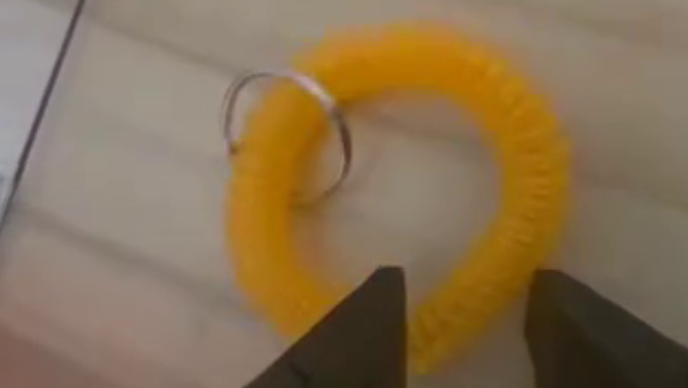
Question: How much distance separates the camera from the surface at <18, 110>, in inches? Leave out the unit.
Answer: 5.8

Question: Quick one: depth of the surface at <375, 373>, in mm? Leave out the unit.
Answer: 73

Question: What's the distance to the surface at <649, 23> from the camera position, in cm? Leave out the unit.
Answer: 11.1

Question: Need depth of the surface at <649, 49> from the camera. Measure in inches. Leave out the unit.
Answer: 4.4

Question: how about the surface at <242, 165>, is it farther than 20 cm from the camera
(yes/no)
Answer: No.

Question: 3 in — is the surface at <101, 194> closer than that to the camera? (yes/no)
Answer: No.

